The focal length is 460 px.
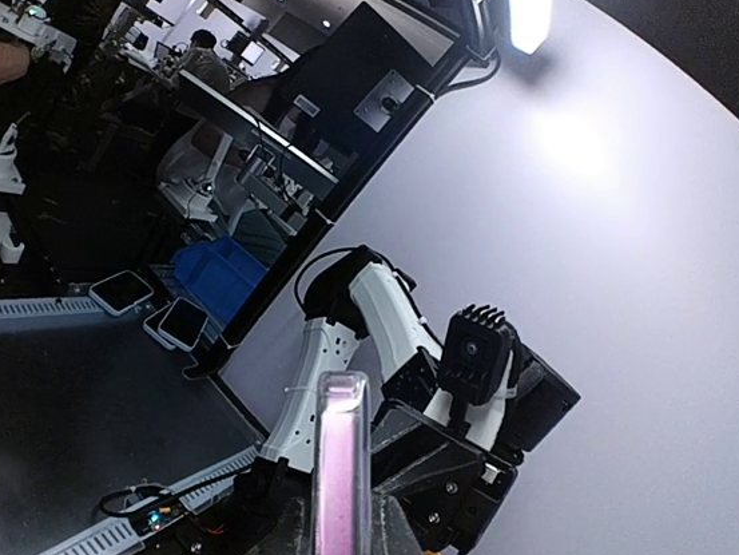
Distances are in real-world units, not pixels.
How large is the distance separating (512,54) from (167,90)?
3.450 meters

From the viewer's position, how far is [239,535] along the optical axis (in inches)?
20.59

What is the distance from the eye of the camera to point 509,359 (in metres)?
0.257

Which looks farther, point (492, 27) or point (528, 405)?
point (492, 27)

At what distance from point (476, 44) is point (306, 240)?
15.90 inches

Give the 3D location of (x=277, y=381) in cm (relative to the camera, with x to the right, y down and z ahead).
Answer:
(-15.9, 18.1, 76.9)

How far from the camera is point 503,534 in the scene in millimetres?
643

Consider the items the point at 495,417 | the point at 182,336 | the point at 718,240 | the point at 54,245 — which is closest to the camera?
the point at 495,417

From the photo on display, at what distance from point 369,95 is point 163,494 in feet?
2.398

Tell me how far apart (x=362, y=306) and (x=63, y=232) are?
2206 millimetres

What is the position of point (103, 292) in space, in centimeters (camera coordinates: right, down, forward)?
(-47.3, 2.5, 72.3)

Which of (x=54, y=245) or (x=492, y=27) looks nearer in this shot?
(x=492, y=27)

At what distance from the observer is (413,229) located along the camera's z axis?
0.693 meters

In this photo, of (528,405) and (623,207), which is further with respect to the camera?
(623,207)

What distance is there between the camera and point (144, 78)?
9.935 ft

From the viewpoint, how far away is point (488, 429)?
265 millimetres

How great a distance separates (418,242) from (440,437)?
18.18 inches

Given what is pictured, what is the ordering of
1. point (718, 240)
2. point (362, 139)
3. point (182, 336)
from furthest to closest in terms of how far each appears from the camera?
point (362, 139)
point (182, 336)
point (718, 240)

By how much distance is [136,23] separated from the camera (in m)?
2.672

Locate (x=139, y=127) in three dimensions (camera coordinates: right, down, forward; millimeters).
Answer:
(-1859, -1235, 3279)

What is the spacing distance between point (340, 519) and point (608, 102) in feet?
2.312

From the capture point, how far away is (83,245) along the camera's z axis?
2.074 m

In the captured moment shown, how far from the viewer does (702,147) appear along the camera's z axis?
548mm
